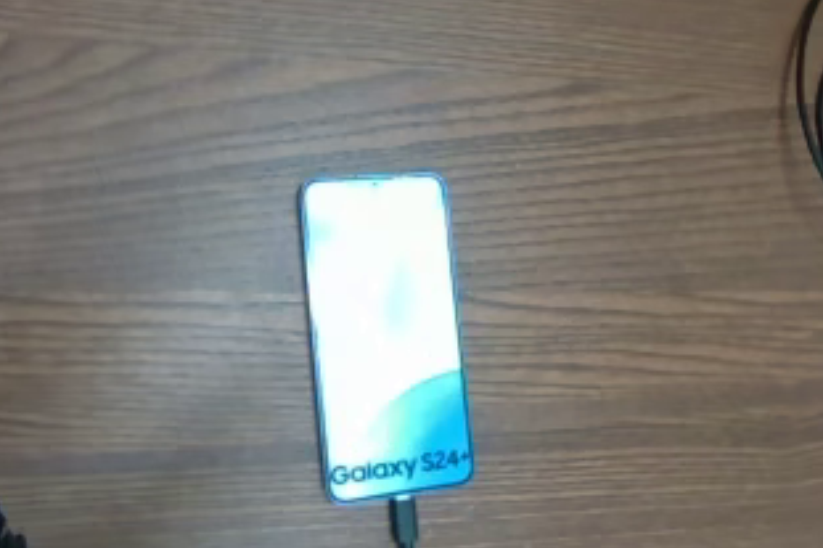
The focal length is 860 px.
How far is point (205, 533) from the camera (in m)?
0.396
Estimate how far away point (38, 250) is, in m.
0.391
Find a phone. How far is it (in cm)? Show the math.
Location: (374, 215)
Edge pixels: (370, 176), (401, 492)
Apparent size = sqrt((401 - 370)**2 + (492 - 176)**2) = 318 px
Real size ~ 15.7 cm
Depth = focal length * real size / apparent size = 860 * 15.7 / 318 = 42.5 cm
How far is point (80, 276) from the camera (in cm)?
39.4
